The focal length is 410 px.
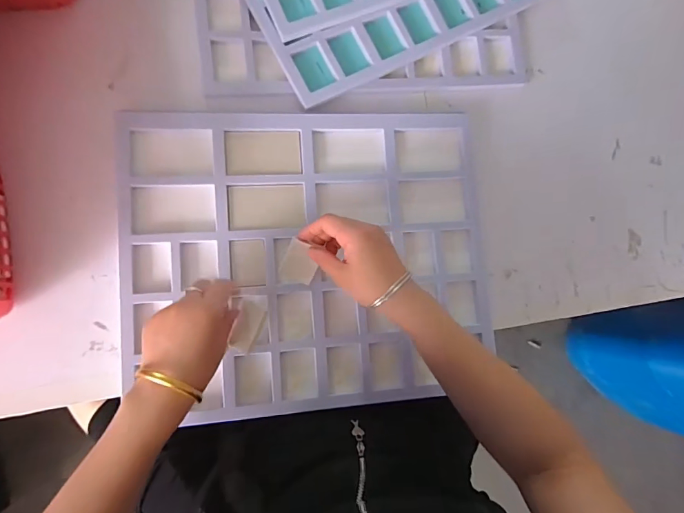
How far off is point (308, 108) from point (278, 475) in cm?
41.2

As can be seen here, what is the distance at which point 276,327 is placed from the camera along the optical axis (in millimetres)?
475

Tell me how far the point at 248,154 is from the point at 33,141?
239 mm

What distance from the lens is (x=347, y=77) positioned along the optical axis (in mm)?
513

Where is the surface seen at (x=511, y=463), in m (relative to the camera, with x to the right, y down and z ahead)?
(0.153, 0.186, 0.372)

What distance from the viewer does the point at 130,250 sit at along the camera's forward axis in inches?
17.99

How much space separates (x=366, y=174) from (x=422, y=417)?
0.30 m

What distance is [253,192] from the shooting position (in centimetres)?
48.9

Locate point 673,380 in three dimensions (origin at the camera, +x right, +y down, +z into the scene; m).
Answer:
(0.765, 0.286, 0.953)

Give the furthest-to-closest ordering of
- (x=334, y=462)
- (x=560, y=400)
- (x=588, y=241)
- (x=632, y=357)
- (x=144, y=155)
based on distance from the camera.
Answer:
(x=560, y=400) > (x=632, y=357) > (x=588, y=241) > (x=144, y=155) > (x=334, y=462)

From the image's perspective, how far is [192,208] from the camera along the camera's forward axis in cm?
47.3

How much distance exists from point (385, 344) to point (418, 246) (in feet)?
0.42

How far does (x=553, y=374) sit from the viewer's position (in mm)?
1292

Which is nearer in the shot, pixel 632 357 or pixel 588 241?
pixel 588 241

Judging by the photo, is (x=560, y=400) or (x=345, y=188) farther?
(x=560, y=400)

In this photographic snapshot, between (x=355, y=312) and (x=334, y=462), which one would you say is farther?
(x=355, y=312)

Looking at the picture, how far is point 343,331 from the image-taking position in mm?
488

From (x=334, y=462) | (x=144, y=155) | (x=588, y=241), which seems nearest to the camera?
(x=334, y=462)

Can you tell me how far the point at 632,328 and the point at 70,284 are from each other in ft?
3.85

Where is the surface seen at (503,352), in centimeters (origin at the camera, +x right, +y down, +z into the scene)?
(51.2, 30.4, 130.7)

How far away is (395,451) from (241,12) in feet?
1.86

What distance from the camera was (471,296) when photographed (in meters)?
0.52

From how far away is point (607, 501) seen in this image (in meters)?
0.32
